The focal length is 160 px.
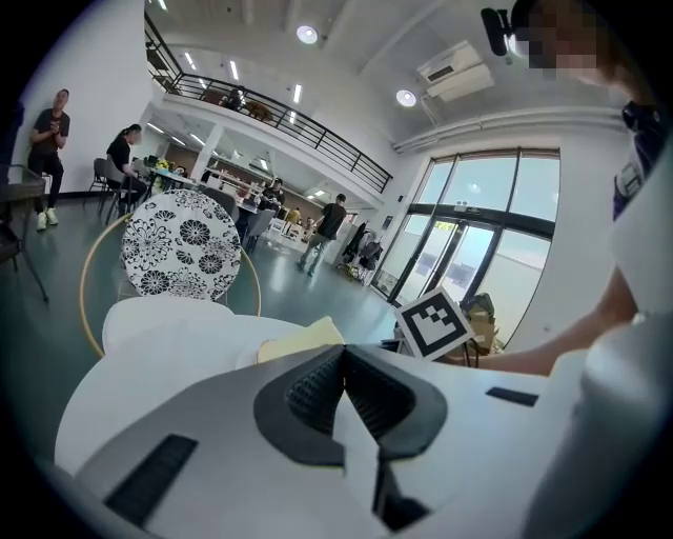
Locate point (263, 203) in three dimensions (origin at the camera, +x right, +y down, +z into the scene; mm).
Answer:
(-1520, -1324, 2950)

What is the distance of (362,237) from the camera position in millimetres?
4119

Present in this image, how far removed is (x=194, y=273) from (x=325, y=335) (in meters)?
0.517

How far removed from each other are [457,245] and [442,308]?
343.9 cm

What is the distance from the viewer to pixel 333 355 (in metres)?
0.092

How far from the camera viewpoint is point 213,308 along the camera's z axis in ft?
1.482

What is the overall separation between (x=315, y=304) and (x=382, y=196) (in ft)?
13.327

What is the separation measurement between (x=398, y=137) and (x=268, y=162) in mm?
4116

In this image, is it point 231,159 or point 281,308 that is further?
point 231,159

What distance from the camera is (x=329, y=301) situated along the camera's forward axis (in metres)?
2.302

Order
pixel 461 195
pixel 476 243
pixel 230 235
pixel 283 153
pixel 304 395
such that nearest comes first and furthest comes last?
pixel 304 395 < pixel 230 235 < pixel 476 243 < pixel 461 195 < pixel 283 153

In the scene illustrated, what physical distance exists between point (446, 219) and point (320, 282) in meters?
3.018

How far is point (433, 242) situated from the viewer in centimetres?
318.2

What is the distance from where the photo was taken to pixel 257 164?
419.3 centimetres

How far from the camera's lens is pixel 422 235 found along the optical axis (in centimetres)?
341.3

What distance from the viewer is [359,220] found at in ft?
17.539

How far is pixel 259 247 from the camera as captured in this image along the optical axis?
9.833 feet

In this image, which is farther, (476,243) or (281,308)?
(476,243)

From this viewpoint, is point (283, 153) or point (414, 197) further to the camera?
point (414, 197)

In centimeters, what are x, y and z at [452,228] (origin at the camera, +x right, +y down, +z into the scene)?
(241.4, -82.5, 285.7)

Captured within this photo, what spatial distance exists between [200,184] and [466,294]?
6.206 m

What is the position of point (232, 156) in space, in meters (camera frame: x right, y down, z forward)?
(-2.624, -2.810, 3.060)

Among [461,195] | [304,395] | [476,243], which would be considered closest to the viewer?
[304,395]
